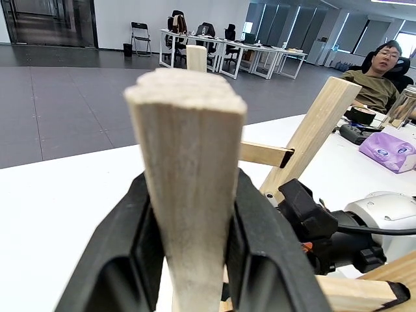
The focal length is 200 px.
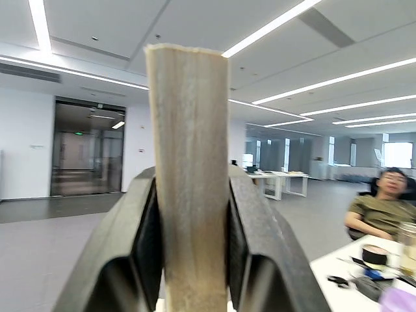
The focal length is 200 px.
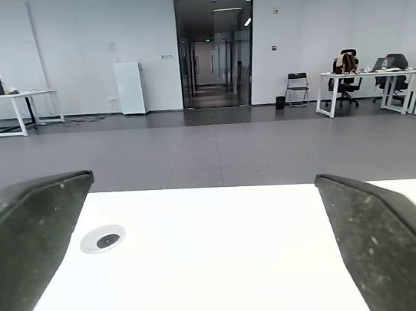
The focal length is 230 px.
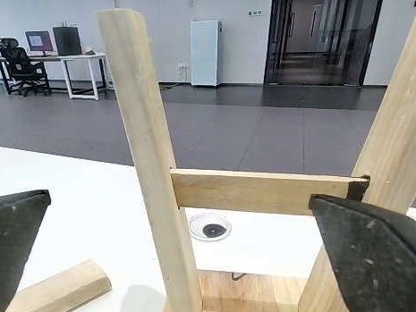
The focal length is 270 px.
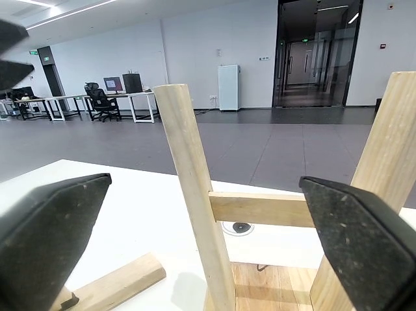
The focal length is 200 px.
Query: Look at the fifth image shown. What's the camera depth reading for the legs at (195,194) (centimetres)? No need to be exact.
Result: Maybe 16 cm.
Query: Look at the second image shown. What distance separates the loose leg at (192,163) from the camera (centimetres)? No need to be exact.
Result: I'd say 6 cm.
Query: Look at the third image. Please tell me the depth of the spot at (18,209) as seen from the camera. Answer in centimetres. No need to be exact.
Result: 6 cm from the camera.
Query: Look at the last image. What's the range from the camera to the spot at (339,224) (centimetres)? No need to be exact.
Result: About 7 cm.
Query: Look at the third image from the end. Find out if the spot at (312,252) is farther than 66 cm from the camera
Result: nope
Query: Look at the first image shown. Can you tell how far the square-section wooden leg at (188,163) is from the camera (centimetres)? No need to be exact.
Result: It's roughly 5 cm from the lens.
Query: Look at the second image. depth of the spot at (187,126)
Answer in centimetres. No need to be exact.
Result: 6 cm, roughly.
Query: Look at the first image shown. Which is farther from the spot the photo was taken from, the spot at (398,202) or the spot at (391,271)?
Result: The spot at (398,202), I'd say.
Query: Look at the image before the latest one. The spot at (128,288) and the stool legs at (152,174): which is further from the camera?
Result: I'd go with the spot at (128,288).
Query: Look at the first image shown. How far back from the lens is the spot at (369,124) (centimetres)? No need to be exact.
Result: The depth is 86 cm.
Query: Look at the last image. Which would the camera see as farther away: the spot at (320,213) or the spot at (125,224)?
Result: The spot at (125,224) is farther.
